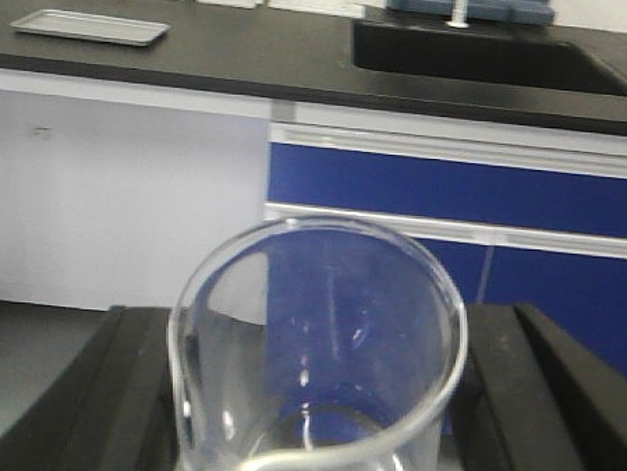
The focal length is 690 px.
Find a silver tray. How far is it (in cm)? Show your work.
Pixel: (46, 21)
Endpoints: (20, 18), (160, 36)
Size in the image = √((160 − 20)² + (36 − 18)²) = 141 px
Physical size ≈ 24.7 cm
Distance = focal length × physical size ÷ size in the image = 690 × 24.7 ÷ 141 = 120.9 cm
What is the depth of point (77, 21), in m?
1.261
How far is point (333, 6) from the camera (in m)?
1.608
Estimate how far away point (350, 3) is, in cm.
161.1
